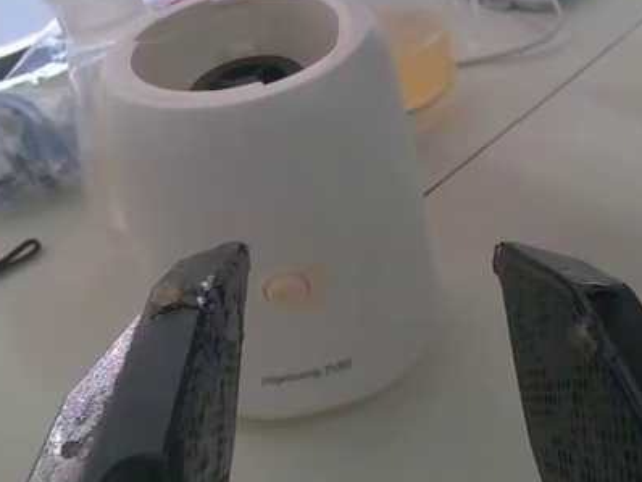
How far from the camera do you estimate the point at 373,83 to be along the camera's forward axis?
0.212 meters

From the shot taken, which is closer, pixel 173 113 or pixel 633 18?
pixel 173 113

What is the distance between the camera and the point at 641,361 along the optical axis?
0.067 m

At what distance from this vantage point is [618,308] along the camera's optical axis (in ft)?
0.242

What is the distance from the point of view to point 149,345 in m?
0.069

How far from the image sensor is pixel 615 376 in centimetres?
6.6

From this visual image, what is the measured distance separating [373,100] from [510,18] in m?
0.359

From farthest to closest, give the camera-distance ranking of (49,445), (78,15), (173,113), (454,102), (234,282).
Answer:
1. (454,102)
2. (78,15)
3. (173,113)
4. (234,282)
5. (49,445)

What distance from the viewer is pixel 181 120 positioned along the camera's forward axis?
20.0 cm

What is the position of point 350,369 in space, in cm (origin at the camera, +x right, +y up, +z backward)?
(1.1, -5.1, -25.4)

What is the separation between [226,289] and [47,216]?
1.238 ft

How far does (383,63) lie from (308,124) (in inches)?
1.49

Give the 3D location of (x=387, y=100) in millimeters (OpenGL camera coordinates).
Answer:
(23, 49, -219)

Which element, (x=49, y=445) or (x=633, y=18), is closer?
(x=49, y=445)

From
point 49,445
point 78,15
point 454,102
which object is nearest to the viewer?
point 49,445

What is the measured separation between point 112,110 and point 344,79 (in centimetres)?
8.1

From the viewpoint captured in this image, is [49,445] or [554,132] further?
[554,132]

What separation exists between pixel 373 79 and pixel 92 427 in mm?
171

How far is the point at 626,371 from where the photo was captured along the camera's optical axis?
0.215 ft

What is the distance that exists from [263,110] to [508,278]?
0.121 metres

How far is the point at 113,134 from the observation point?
0.719 ft

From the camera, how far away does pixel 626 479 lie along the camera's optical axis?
65mm

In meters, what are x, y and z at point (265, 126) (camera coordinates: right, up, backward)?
(-0.018, 0.037, -0.200)
